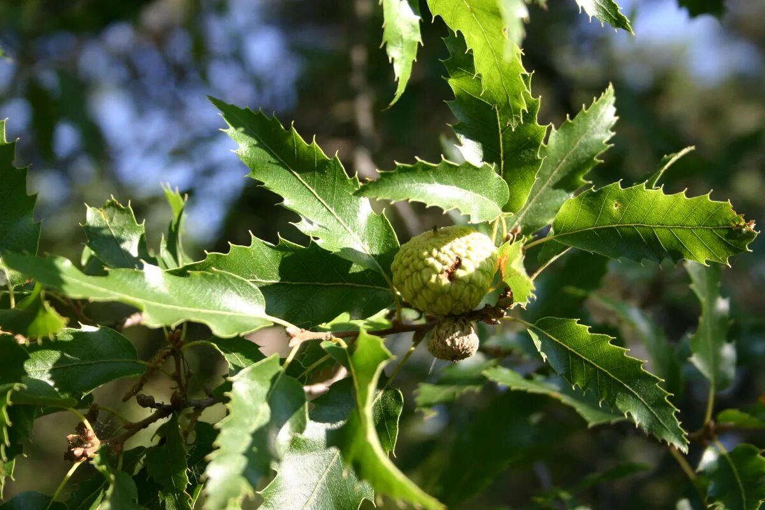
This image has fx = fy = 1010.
How wide is the green acorn seen at x=445, y=269, for grasping purposes?
Looks like 2.4cm.
How wide is the small acorn seen at x=452, y=340, for grasping purposes?
Looks like 1.1cm.
How wide is the dark green leaf seen at x=302, y=281, for grasping purposes?
Looks like 1.9cm.
Measure longest side of the dark green leaf seen at x=302, y=281.
It comes to about 5.2cm.
